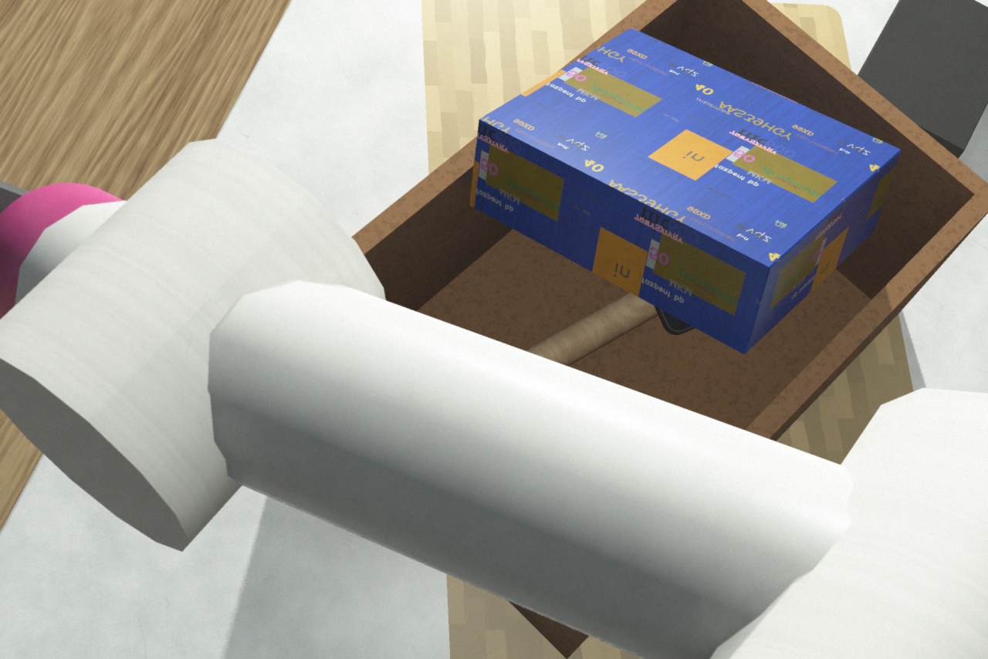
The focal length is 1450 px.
nearer of the box at (682, 184) and the spot at (706, 658):
spot at (706, 658)
farther object (the spot at (498, 366) | the spot at (847, 56)):
spot at (847, 56)
camera depth of the spot at (495, 216) (centimeters):
89.1
